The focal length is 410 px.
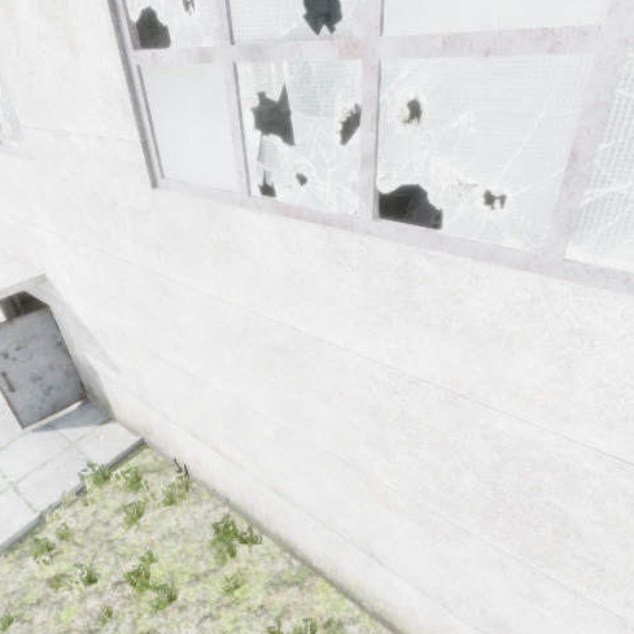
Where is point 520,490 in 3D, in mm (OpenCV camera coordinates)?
(1394, 1186, 2888)

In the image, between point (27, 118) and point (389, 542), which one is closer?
point (389, 542)

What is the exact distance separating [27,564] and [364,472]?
5.27 meters

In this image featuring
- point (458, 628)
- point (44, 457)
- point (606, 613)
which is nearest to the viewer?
point (606, 613)

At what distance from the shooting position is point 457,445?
3.04m

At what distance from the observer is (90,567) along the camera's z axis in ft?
17.8

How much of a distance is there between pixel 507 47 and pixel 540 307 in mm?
1268

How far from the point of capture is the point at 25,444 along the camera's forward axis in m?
7.64

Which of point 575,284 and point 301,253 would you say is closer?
point 575,284

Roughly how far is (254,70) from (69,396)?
44.7 feet

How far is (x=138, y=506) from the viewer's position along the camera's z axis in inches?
246

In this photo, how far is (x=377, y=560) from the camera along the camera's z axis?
14.7 feet

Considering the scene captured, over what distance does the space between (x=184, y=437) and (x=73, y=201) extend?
3.58m

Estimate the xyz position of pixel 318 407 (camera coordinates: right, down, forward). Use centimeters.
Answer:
(1, 83, 386)

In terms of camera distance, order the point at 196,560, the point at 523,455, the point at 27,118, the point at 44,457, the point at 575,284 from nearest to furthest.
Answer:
the point at 575,284 → the point at 523,455 → the point at 27,118 → the point at 196,560 → the point at 44,457

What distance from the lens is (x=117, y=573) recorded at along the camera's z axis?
5.72m

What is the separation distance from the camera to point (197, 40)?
13.5 m

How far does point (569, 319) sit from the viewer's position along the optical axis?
2.16 m

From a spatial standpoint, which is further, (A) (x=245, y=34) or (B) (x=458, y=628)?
(A) (x=245, y=34)

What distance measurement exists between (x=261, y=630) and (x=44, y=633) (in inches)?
104

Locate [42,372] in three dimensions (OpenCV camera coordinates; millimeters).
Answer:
(-5066, 1012, 7646)

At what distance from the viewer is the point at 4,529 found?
6283mm

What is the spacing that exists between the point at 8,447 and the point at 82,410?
1.29 meters
